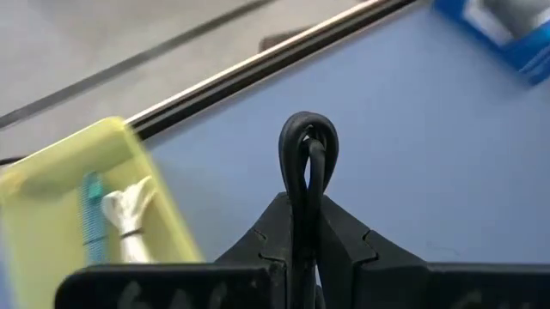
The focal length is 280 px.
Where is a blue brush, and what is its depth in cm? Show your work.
Pixel: (94, 231)
Opposite edges: (81, 219), (104, 218)
Span in pixels = sqrt((104 - 81)**2 + (219 - 218)**2) = 23 px
True span ~ 2.5 cm
Depth = focal length * true span / span in pixels = 280 * 2.5 / 23 = 30.4 cm
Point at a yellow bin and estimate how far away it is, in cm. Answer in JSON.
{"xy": [40, 181], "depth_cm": 29.4}
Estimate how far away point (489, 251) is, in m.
0.292
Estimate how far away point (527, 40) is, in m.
0.343
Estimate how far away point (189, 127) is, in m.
0.360
